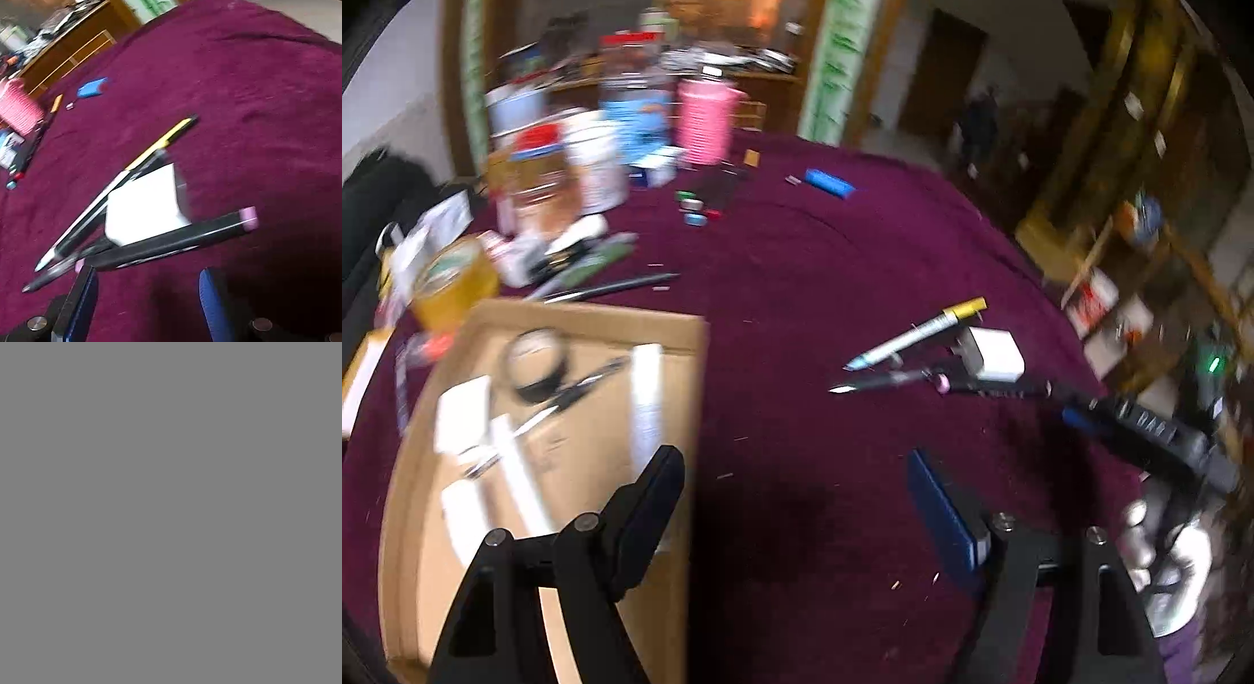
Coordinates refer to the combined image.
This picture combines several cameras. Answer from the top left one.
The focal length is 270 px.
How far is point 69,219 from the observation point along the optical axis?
274 mm

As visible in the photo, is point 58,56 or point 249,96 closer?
point 249,96

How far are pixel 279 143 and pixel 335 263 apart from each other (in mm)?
101

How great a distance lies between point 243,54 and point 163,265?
0.258 m

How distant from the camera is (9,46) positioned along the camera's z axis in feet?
3.765

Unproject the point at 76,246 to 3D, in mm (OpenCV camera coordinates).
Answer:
(-91, 72, 237)

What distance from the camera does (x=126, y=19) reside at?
3.572ft

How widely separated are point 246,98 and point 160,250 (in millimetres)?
164

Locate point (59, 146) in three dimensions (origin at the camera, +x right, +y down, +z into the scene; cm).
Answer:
(-18.3, -4.4, 41.3)

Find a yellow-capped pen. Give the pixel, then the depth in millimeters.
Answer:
(149, 152), 256 millimeters

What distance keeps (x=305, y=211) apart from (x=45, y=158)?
0.403 m

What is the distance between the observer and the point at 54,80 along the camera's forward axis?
1.170m

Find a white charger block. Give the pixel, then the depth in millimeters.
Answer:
(147,208), 183 millimeters

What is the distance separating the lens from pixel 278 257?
14.1 centimetres

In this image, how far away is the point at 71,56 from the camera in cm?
112.0

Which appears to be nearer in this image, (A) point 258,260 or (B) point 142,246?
(A) point 258,260

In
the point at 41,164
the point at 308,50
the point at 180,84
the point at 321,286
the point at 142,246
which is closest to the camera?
the point at 321,286

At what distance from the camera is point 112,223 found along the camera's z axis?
0.192m

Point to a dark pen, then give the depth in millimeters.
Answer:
[46, 279], 224 millimeters

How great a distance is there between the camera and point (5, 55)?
1.136 metres
